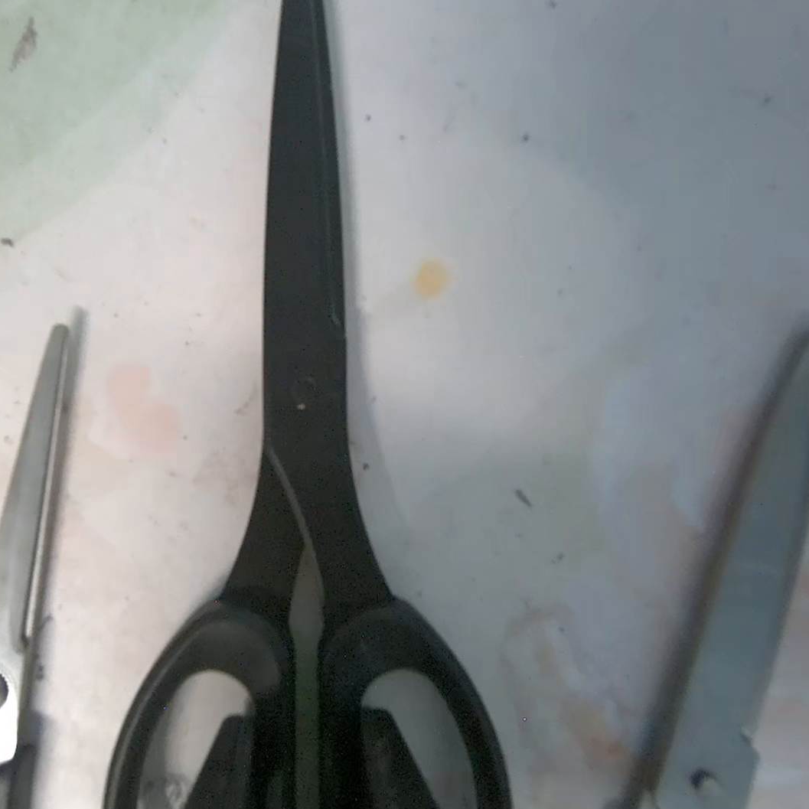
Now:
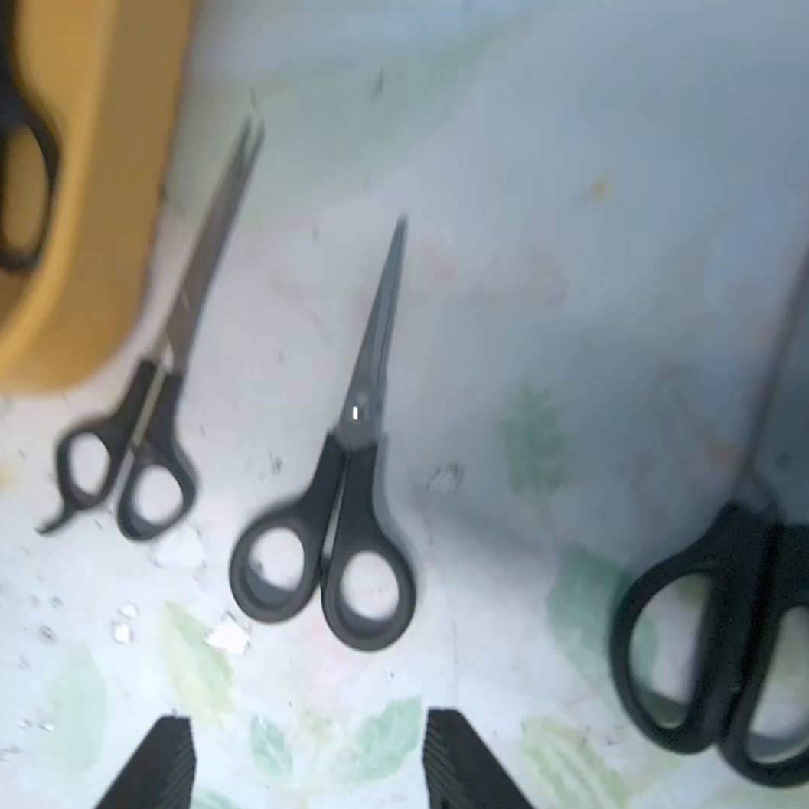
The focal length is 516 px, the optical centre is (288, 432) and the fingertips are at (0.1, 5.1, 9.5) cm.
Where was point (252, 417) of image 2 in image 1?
out of view
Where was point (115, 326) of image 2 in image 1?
out of view
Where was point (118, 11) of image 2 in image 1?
out of view
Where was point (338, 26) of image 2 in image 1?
out of view
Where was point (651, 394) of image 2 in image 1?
[503, 653]
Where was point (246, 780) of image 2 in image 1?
out of view
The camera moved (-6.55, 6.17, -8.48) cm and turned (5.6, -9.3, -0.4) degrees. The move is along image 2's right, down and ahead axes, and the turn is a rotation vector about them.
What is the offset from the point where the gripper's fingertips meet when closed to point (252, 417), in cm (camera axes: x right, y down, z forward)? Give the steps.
In image 1: out of view, so can't triangulate
Estimated depth ≈ 19.5 cm
Right of the camera = (x - centre x) * depth / focal length = (252 - 288) * 19.5 / 516 = -1.4 cm
Down from the camera = (y - centre y) * depth / focal length = (417 - 432) * 19.5 / 516 = -0.6 cm
From the fingertips = (right, down, depth) - fingertips = (-1.4, -0.6, 19.5) - (0.1, 5.1, 9.5) = (-1.5, -5.7, 10.0) cm
Between the fingers? no
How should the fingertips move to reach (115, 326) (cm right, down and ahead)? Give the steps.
In image 1: out of view, so can't triangulate
Estimated depth ≈ 18.7 cm
Right of the camera ≈ -6.3 cm
Down from the camera ≈ -3.6 cm
From the fingertips = (right, down, depth) - fingertips = (-6.3, -3.6, 18.7) - (0.1, 5.1, 9.5) = (-6.4, -8.7, 9.2) cm
Between the fingers? no
